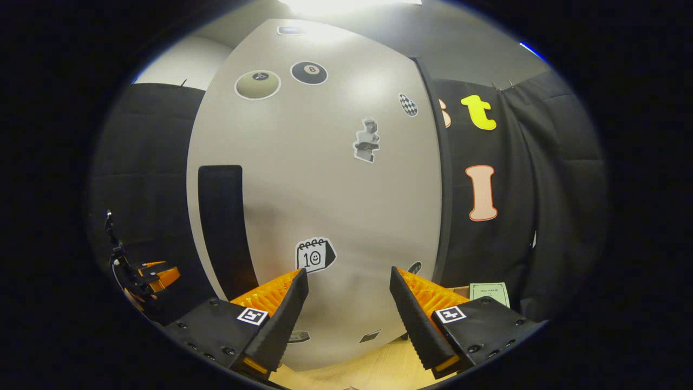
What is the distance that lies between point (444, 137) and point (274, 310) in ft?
1.18

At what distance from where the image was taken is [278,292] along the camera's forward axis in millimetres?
95

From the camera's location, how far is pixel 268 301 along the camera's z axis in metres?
0.08

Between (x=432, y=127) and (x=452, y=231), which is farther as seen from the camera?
(x=452, y=231)

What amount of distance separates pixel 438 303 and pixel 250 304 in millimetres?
114

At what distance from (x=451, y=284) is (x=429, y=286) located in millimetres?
840

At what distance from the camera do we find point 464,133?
2.224ft

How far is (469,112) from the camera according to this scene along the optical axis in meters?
0.66

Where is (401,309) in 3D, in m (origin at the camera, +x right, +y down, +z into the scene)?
(0.040, 0.092, 0.097)

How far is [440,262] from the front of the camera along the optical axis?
0.28m

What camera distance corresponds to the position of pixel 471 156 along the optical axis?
666 mm

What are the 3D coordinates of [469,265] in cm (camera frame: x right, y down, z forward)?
(60.5, 37.1, 63.7)

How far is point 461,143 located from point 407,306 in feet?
2.92

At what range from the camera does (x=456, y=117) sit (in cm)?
69.0

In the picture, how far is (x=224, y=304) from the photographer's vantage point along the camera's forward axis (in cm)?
6.0

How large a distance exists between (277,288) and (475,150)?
95.1 cm

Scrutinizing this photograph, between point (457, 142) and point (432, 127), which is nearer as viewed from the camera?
point (432, 127)

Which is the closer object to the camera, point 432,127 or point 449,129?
point 432,127

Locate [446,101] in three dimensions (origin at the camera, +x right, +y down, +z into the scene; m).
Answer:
(0.562, -0.622, 0.707)

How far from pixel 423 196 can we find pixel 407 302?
194mm

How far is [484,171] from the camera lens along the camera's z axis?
0.64 m
